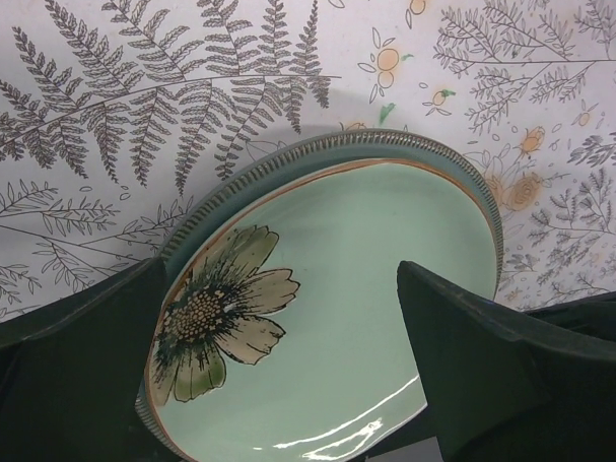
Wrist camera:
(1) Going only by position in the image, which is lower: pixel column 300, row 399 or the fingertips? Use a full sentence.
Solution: In the image, pixel column 300, row 399 appears lower than the fingertips.
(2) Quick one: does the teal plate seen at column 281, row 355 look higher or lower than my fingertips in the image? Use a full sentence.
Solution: The teal plate seen at column 281, row 355 is lower in the image.
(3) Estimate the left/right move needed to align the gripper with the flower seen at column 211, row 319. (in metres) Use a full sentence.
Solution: The TCP must translate sideways to align with the flower seen at column 211, row 319, by 0.032m left.
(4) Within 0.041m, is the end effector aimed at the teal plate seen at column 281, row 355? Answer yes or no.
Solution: no
